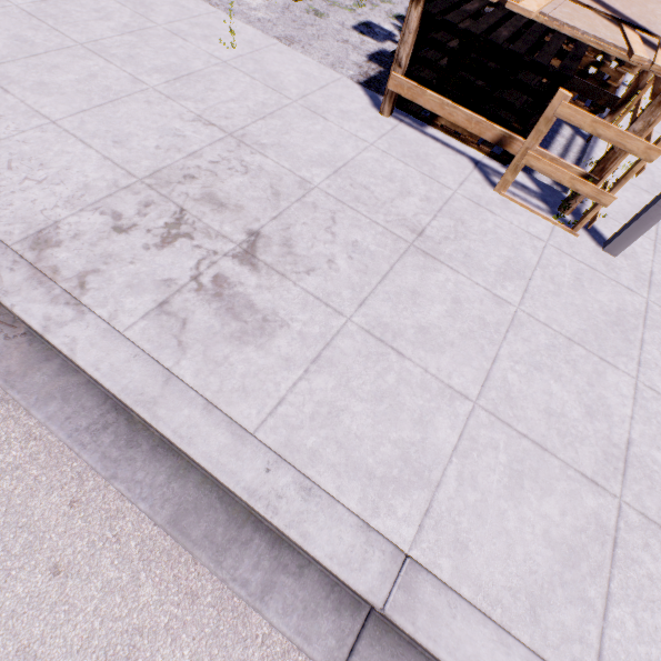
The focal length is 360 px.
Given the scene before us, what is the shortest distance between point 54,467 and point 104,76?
4.54 meters

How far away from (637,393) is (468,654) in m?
2.68

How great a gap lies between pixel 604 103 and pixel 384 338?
6.20m

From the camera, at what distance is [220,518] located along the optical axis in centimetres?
234

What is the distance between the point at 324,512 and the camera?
2257 millimetres

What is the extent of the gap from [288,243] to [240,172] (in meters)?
1.12

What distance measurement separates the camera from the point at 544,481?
2630 millimetres

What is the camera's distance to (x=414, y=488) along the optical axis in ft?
8.04

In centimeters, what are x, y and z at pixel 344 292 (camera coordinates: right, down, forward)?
(14, -35, 324)

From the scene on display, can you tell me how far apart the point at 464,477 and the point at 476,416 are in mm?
499

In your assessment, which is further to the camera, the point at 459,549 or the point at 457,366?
the point at 457,366

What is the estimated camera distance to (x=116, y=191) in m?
3.40

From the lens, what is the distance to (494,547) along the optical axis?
92.1 inches

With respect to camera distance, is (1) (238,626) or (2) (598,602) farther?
(2) (598,602)

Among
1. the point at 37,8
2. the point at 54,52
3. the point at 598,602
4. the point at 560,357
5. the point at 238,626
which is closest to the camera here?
the point at 238,626

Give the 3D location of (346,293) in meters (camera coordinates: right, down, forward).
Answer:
(0.15, -0.34, 3.24)

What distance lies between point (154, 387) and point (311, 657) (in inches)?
74.8

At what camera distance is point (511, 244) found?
4.03 meters

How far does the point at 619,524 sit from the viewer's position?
2.56m

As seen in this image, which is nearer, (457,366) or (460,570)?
(460,570)

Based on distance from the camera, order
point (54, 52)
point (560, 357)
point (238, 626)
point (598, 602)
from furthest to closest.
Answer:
point (54, 52) > point (560, 357) > point (598, 602) > point (238, 626)

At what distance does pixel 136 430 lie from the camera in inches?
99.5

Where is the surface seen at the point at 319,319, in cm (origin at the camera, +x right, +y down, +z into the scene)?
(-9, -10, 304)
